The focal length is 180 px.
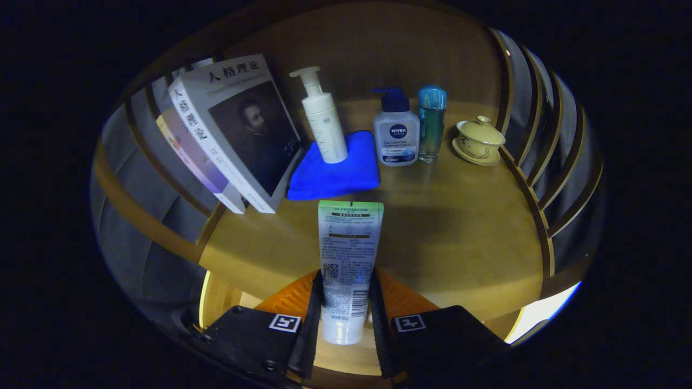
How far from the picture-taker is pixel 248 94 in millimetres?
167

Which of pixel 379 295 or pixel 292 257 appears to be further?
pixel 292 257

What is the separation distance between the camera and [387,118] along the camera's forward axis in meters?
0.190

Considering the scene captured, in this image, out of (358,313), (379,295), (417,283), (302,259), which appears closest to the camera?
(379,295)

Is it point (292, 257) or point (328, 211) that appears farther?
point (292, 257)

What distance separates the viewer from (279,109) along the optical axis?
0.801 ft

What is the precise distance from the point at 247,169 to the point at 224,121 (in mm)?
80

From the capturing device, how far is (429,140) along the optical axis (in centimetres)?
21.1

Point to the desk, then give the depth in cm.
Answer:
(460, 232), 17.7 cm

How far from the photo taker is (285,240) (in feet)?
0.728

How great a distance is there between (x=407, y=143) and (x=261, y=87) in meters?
0.240

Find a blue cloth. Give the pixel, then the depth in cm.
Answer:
[335, 172], 25.3 cm

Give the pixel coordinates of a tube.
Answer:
[348,259]

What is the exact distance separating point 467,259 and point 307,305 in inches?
6.74

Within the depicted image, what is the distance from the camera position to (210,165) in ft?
0.631

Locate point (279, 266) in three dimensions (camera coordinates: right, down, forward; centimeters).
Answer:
(-8.9, 9.4, 19.8)

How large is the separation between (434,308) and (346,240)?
0.073 m

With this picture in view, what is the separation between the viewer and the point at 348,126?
31.3cm

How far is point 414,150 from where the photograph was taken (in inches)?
9.11

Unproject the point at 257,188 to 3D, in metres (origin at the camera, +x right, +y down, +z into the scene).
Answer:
(-0.125, -0.020, 0.217)

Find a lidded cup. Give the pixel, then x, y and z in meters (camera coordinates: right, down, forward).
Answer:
(479, 141), at (0.184, -0.099, 0.188)
